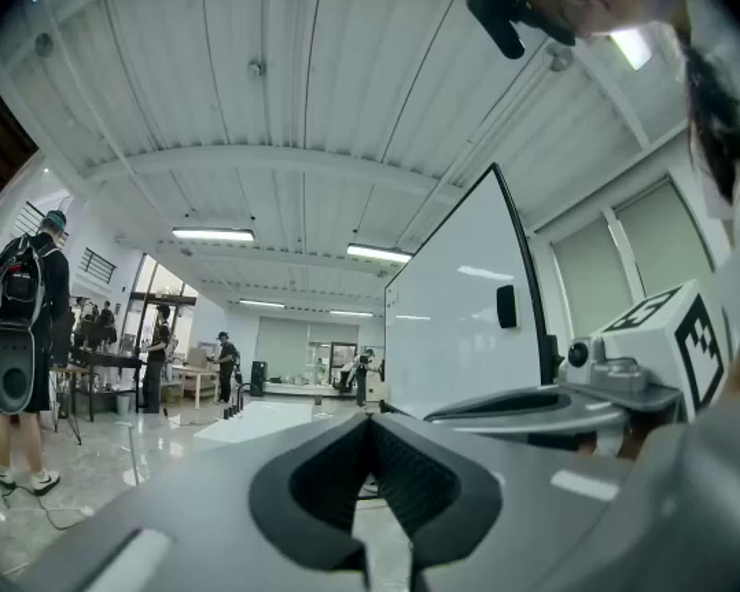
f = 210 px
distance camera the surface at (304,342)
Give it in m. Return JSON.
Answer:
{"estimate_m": 4.66}
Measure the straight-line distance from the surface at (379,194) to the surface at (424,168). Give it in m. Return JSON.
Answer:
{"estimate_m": 0.53}
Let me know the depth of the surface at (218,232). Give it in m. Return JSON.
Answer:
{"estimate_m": 2.10}
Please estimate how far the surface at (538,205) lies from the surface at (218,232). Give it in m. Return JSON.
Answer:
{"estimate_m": 3.72}
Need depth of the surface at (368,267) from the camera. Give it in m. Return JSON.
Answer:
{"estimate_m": 3.38}
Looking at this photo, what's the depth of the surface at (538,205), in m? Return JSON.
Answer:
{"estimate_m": 1.96}
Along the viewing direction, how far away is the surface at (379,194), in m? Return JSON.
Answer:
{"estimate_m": 2.08}
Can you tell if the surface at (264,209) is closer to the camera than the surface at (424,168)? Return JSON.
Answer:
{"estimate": false}
